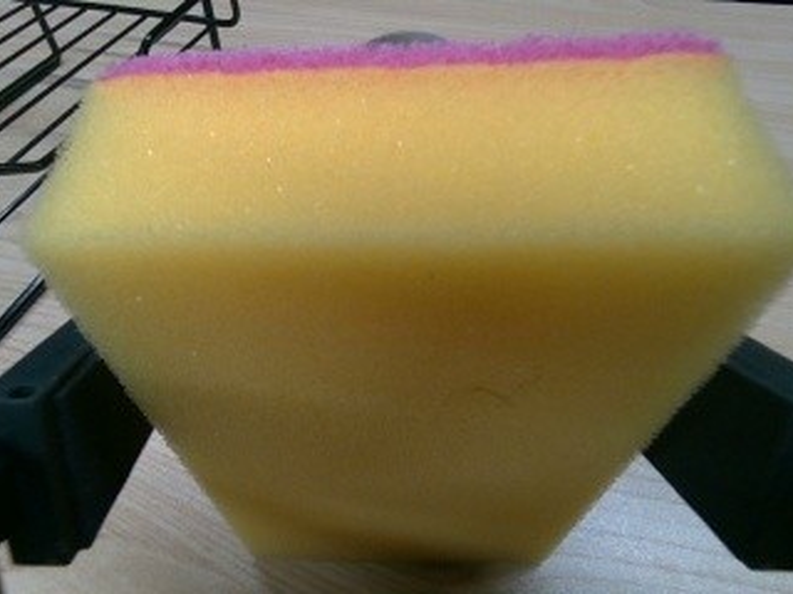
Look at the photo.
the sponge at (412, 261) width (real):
2.6 inches
